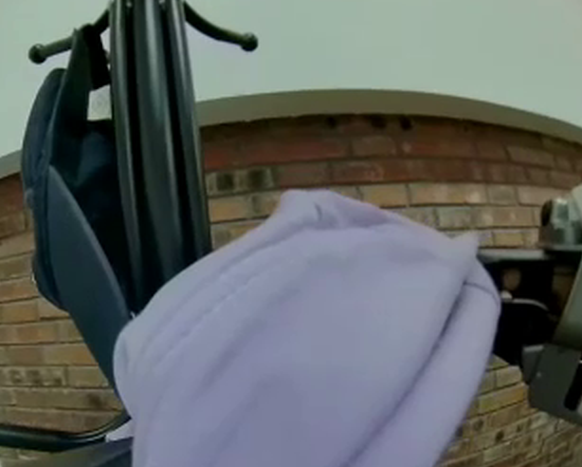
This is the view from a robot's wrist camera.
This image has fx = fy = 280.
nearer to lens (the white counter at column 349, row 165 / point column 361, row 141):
not in this picture
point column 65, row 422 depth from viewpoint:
0.439 m
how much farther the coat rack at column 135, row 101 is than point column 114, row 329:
0.047 m
